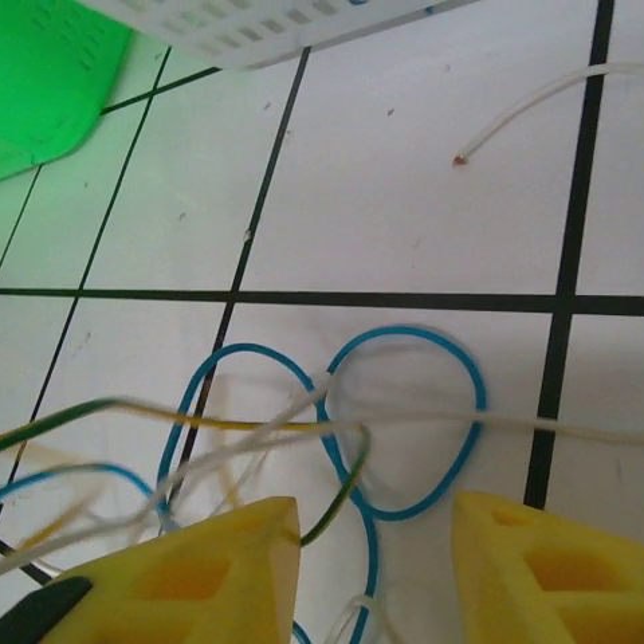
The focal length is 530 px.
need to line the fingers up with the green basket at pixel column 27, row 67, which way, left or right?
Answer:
Left, that's it.
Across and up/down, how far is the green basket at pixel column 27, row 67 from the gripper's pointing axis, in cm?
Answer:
Move 14.9 centimetres to the left and 7.2 centimetres up.
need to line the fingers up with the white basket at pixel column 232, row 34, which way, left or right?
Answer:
Left, that's it.
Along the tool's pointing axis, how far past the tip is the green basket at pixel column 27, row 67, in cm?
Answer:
That'd be 18.7 centimetres.
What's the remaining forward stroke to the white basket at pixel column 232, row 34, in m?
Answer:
0.126 metres along the approach axis.
